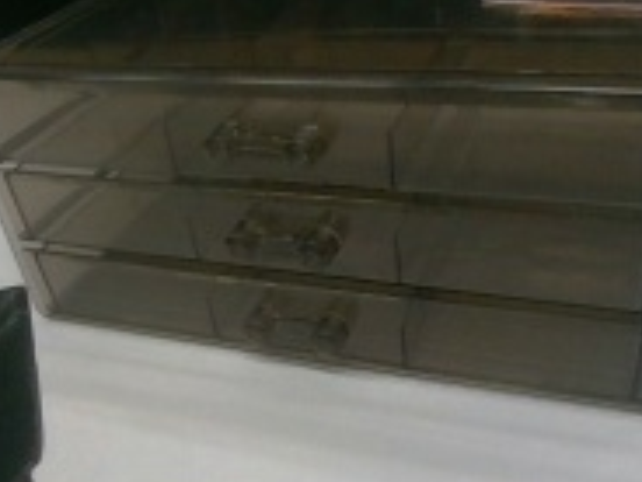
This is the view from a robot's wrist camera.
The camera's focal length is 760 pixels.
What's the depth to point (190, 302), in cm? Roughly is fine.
27 centimeters
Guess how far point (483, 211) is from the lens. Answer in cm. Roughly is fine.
21 centimeters
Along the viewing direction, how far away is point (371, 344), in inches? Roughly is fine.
10 inches
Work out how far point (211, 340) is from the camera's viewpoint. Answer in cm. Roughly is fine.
28 centimeters
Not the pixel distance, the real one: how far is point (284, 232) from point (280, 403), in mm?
59 millimeters
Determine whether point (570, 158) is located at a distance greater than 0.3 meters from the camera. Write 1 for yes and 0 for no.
0
